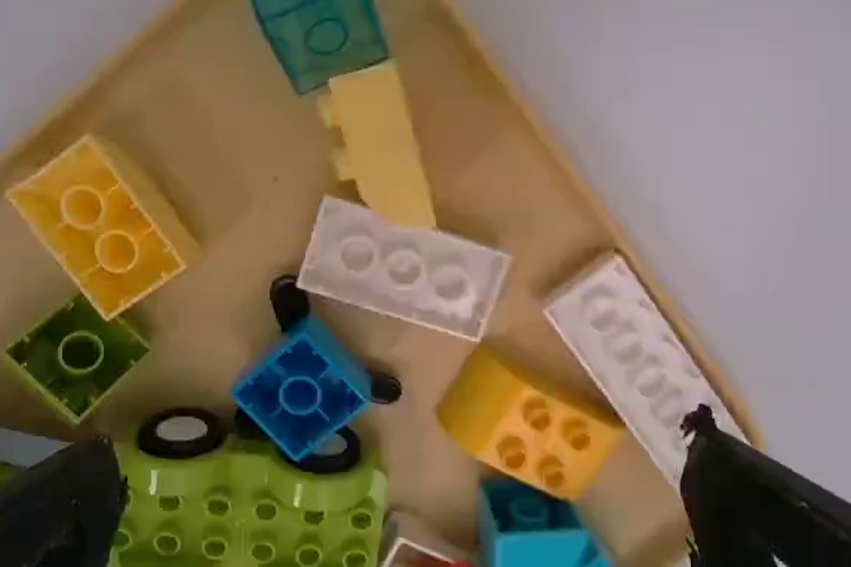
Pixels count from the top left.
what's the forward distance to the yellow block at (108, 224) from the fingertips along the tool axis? approx. 93 mm
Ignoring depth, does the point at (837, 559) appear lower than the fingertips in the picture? yes
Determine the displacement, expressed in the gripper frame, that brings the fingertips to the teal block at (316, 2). 24 mm to the left, 64 mm up and 106 mm forward
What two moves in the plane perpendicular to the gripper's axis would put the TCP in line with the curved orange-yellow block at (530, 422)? 44 mm to the right and 67 mm down
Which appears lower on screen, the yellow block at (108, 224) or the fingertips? the fingertips
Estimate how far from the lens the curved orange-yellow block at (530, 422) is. approx. 199 mm
